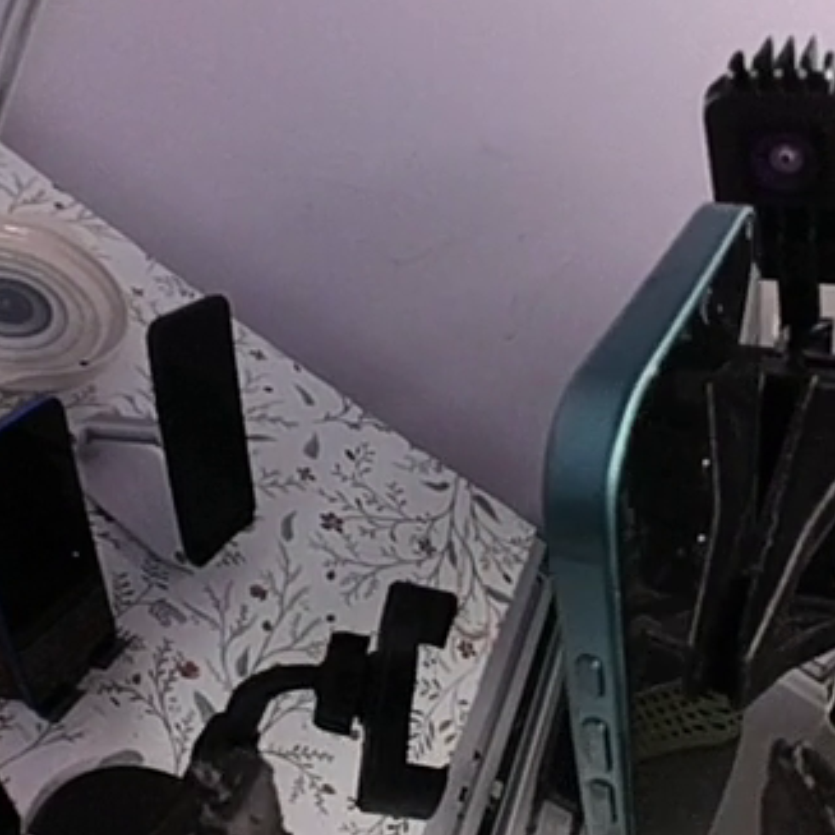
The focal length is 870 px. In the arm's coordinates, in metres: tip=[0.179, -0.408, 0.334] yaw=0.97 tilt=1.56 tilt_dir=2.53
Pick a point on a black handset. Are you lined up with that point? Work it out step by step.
Black handset: at (14, 478)
Where the gripper would land, going straight down: below the picture
Gap right in the picture ~ -0.126 m
Gap up in the picture ~ 0.207 m
Picture right, in the arm's axes = (cos(yaw), sin(yaw)) = (cos(0.97), sin(0.97)) = (0.565, 0.825)
Picture up, in the arm's axes = (-sin(yaw), cos(yaw)) = (-0.825, 0.565)
Move = gap right * picture right + gap up * picture up = -0.126 * (0.565, 0.825) + 0.207 * (-0.825, 0.565) = (-0.242, 0.013) m
New position = tip + move = (0.179, -0.408) + (-0.242, 0.013) = (-0.063, -0.395) m
Distance to move = sqrt((-0.242)**2 + 0.013**2) = 0.242 m
Lined up (within 0.02 m)? 0.242 >= 0.02, so no
